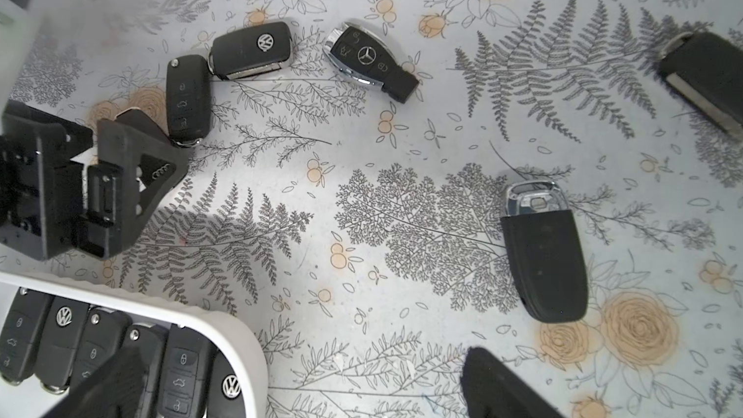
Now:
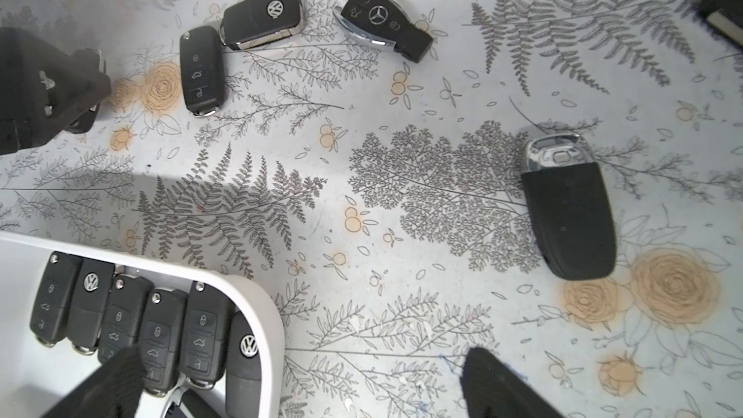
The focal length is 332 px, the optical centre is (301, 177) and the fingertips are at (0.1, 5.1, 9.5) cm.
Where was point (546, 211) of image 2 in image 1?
[525, 255]
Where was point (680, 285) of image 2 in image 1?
[644, 328]
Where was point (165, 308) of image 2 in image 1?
[143, 345]
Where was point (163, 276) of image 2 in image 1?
[142, 315]
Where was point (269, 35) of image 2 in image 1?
[258, 67]
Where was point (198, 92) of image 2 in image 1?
[183, 121]
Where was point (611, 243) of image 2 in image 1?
[583, 287]
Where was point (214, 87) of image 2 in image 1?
[200, 116]
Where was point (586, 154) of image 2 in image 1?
[561, 201]
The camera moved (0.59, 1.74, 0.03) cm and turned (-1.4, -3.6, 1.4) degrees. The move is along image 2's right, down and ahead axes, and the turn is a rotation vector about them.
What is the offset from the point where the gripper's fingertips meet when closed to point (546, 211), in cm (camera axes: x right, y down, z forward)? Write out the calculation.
In image 1: (525, 255)
Lens distortion: small, but non-square pixels can throw off triangulation
Depth by eye ≈ 19.3 cm
Right of the camera = (x − centre x) × depth / focal length = (546 − 301) × 19.3 / 332 = 14.2 cm
Down from the camera = (y − centre y) × depth / focal length = (211 − 177) × 19.3 / 332 = 2.0 cm
Offset = (right, down, depth) − fingertips = (14.2, 2.0, 19.3) − (0.1, 5.1, 9.5) = (14.1, -3.1, 9.8) cm
Between the fingers? no
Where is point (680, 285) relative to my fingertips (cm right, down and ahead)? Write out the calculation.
In image 1: (644, 328)
Lens distortion: small, but non-square pixels can throw off triangulation
Depth by eye ≈ 18.4 cm
Right of the camera ≈ 21.1 cm
Down from the camera ≈ 5.6 cm
Offset = (right, down, depth) − fingertips = (21.1, 5.6, 18.4) − (0.1, 5.1, 9.5) = (21.0, 0.5, 8.9) cm
Between the fingers? no
